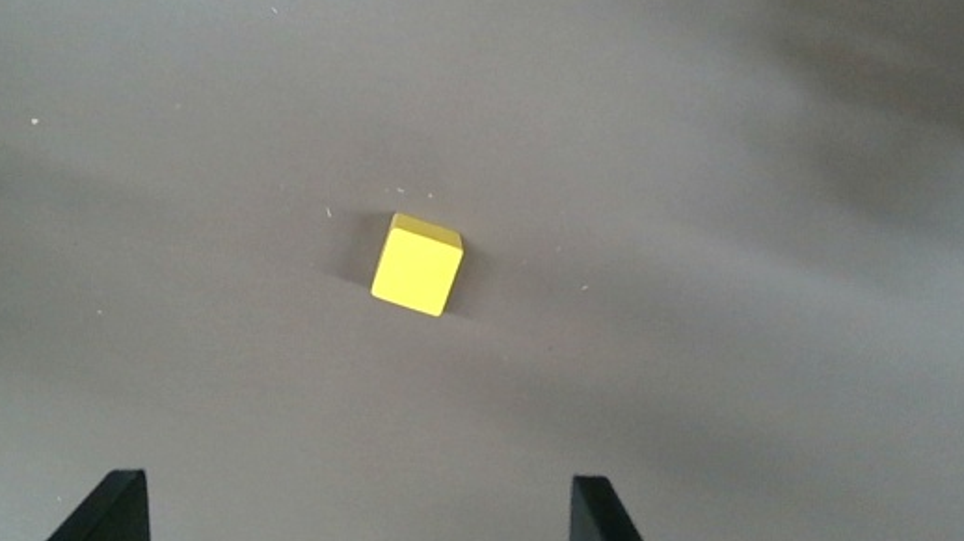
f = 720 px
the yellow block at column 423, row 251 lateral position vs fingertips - Right 2.0 centimeters
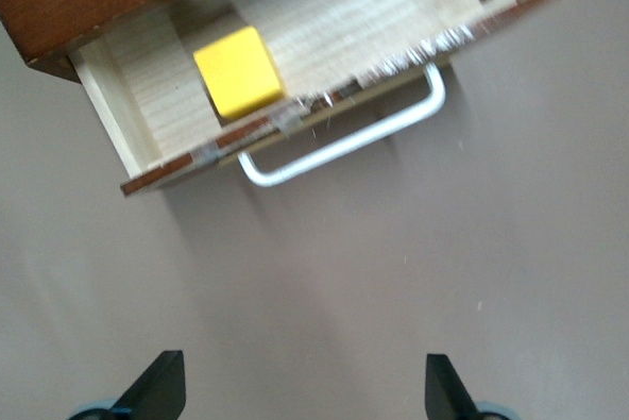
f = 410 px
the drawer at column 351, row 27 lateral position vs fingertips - Right 2.5 centimeters
